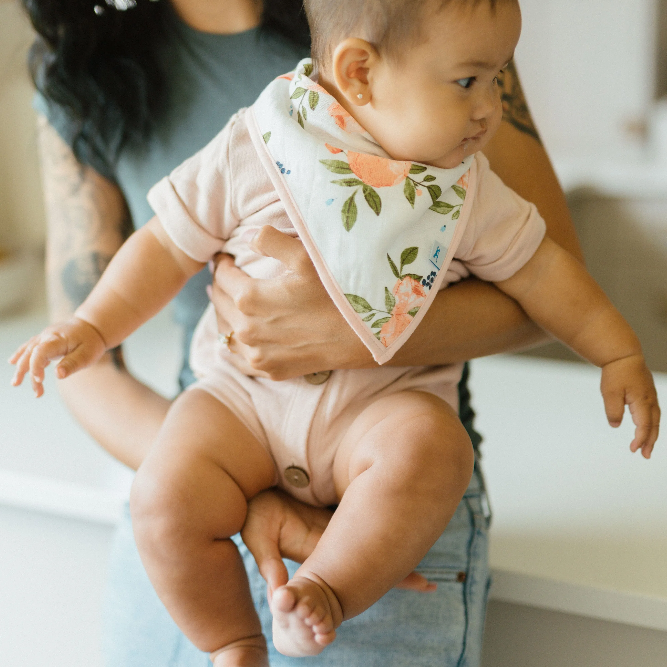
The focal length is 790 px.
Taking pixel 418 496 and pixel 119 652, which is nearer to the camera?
pixel 418 496

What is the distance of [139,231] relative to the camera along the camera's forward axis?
76 centimetres

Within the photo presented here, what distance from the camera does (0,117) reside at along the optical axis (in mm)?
2259

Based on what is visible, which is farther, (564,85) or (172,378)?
(564,85)

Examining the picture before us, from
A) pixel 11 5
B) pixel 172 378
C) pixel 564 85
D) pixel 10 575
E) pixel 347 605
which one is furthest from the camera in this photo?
pixel 564 85

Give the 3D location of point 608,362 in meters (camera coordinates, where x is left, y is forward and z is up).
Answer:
(-0.24, 0.70, -0.03)

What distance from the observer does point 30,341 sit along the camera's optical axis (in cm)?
70

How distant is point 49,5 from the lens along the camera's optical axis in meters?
0.94

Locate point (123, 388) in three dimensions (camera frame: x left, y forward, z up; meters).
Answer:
(0.28, 1.04, -0.07)

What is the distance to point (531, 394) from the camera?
4.38ft

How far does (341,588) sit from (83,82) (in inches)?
27.1

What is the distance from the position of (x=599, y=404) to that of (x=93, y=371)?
0.79 metres

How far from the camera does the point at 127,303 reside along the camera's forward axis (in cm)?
74

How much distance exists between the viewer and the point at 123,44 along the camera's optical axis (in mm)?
958

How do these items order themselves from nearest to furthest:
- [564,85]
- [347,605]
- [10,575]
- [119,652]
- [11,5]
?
[347,605]
[119,652]
[10,575]
[11,5]
[564,85]

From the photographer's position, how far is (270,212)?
700mm

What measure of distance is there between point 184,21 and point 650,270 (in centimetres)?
187

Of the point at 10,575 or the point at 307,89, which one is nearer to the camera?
the point at 307,89

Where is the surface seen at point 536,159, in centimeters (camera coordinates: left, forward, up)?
(-23, 89, 20)

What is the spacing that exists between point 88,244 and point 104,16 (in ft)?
0.95

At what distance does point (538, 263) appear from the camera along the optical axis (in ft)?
2.37

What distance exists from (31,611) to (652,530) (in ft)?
2.92

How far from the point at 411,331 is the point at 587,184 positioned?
1854 mm
